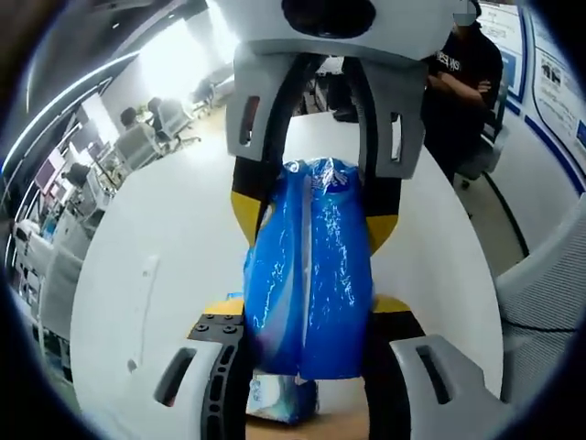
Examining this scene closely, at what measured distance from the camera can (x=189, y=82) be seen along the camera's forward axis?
3012 millimetres

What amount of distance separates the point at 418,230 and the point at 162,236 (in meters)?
0.476

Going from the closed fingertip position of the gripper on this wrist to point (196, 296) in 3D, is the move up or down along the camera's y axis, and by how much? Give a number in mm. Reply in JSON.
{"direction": "down", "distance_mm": 76}

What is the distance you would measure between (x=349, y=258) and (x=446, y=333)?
202 millimetres

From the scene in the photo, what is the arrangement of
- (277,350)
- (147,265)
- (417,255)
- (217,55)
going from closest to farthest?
(277,350)
(417,255)
(147,265)
(217,55)

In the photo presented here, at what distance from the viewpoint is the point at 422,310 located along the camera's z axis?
0.573 feet

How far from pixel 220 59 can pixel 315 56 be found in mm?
4669

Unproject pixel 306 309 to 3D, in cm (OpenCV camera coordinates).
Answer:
(0.2, 4.2, 7.7)

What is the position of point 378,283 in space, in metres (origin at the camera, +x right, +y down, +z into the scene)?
(0.094, 0.085, 0.211)

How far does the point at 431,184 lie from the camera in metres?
0.281

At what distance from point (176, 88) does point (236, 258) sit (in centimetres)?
476.7

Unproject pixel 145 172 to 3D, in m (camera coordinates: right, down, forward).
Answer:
(-0.643, -0.166, 0.599)

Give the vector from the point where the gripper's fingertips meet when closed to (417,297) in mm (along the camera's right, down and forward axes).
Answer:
(143, 51, 62)

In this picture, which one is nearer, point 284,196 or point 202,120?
point 284,196

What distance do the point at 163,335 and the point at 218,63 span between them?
184.17 inches

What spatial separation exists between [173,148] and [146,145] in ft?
2.238

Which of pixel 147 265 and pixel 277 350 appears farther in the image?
pixel 147 265

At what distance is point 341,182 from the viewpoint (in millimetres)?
107

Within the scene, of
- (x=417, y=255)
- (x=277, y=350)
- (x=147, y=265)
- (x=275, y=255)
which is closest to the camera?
(x=277, y=350)

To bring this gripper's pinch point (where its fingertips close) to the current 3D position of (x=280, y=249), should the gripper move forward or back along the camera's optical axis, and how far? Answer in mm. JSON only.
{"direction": "back", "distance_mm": 32}

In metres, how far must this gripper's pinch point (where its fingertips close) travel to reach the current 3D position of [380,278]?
0.138

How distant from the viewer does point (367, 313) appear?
0.078 m

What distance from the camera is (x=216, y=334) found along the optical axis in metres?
0.063

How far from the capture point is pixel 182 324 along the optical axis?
0.216 meters

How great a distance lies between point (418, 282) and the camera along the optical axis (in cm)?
19.7

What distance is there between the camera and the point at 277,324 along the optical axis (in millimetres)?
74

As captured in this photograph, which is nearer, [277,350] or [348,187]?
[277,350]
